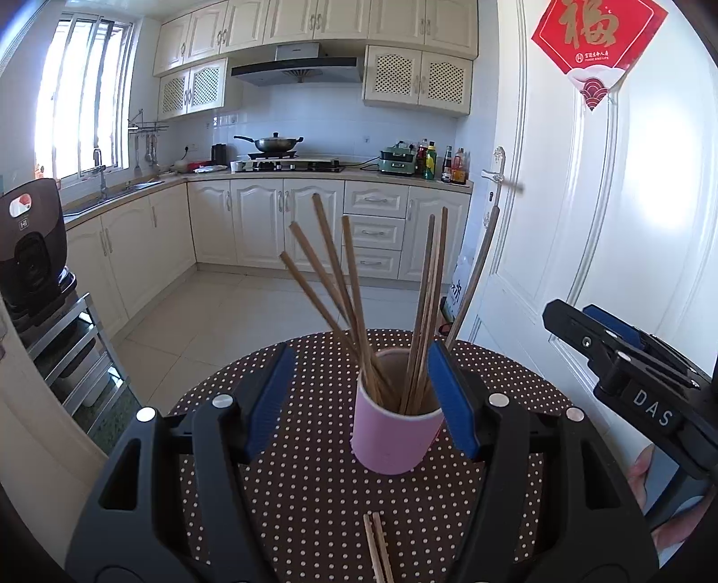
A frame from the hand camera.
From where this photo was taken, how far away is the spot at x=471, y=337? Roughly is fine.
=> about 32in
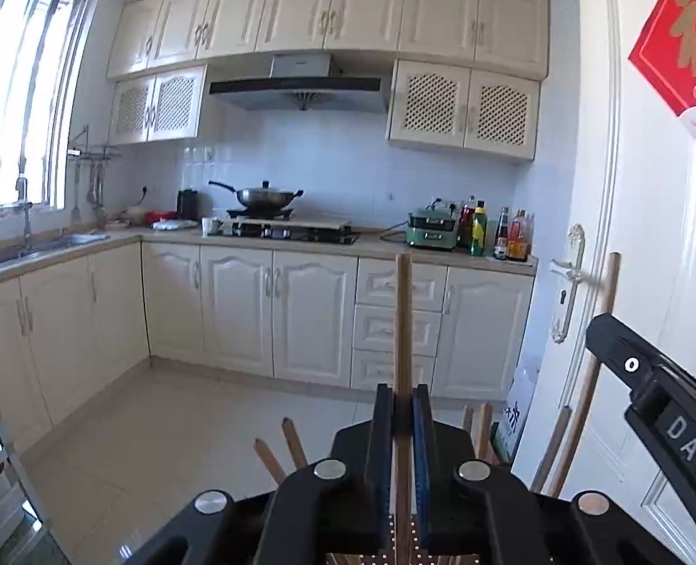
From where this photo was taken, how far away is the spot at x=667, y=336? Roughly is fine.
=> about 15in
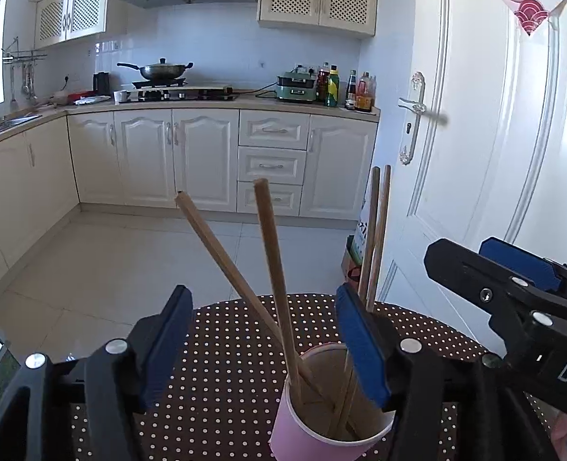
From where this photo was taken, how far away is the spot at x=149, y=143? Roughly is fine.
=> about 60in
